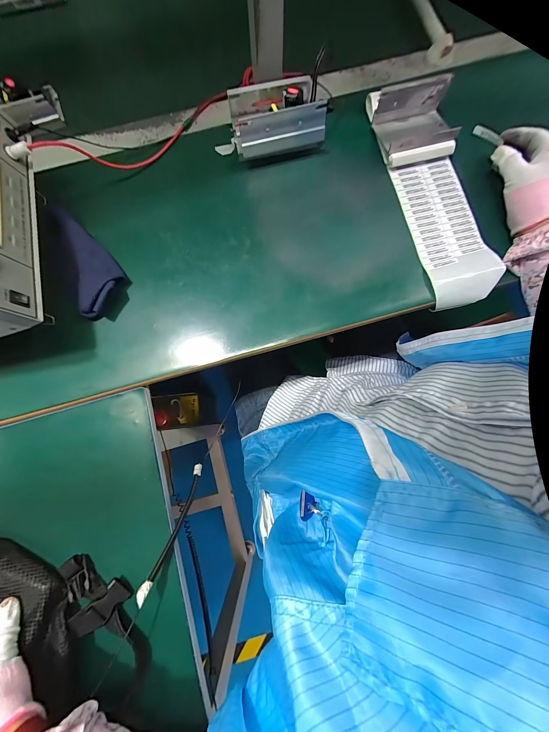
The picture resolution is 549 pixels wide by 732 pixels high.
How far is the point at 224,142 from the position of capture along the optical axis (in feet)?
1.494

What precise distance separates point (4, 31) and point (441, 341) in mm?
1019

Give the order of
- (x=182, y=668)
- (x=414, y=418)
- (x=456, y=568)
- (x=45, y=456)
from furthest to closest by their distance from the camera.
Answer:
(x=45, y=456), (x=182, y=668), (x=414, y=418), (x=456, y=568)

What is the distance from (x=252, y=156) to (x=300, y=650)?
0.563 meters

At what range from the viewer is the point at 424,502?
5.35 inches

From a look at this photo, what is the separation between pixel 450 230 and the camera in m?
0.420

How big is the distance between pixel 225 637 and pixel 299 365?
72.0cm

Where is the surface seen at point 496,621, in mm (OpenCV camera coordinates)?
(81, 93, 98)

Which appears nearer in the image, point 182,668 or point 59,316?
point 182,668

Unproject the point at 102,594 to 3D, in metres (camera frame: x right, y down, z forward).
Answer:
(-0.216, 0.287, 0.337)

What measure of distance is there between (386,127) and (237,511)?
1.069 meters

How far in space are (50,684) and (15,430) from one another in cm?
30.4

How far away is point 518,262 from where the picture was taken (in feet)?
1.279

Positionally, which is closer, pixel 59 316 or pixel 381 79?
pixel 59 316

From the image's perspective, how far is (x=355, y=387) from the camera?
397 mm

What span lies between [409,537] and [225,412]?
1.015m

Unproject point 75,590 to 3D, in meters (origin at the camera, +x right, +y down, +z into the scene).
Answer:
(-0.245, 0.276, 0.331)

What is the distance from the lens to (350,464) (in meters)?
0.220

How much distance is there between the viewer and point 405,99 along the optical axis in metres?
0.417

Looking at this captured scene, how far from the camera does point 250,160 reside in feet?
1.447

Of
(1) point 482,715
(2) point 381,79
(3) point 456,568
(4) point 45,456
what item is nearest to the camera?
(1) point 482,715

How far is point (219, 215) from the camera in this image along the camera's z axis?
43.2cm

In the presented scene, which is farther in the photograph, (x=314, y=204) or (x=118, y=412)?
(x=314, y=204)
